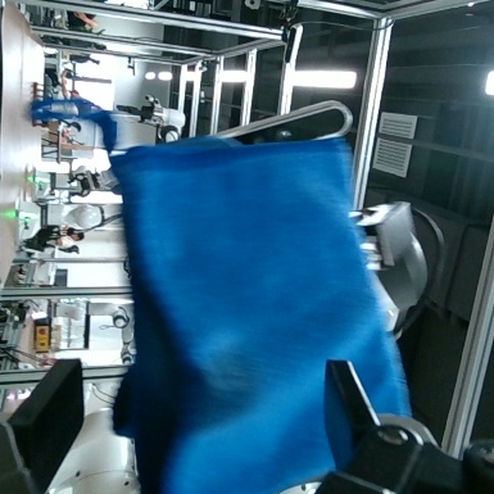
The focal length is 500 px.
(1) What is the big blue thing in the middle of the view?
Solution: It looks like a piece of soft blue fabric, such as a cloth or towel.
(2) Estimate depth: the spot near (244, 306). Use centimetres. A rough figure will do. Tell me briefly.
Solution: The spot near (244, 306) sits about 19 centimetres away.
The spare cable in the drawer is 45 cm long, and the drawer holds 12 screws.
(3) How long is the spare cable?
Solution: 45 cm
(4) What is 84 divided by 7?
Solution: 12
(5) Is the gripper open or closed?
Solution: Open
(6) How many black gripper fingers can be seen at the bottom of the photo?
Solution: Two
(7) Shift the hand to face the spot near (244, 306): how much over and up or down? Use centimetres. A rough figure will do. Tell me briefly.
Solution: About 1 centimetre right and 2 centimetres up.
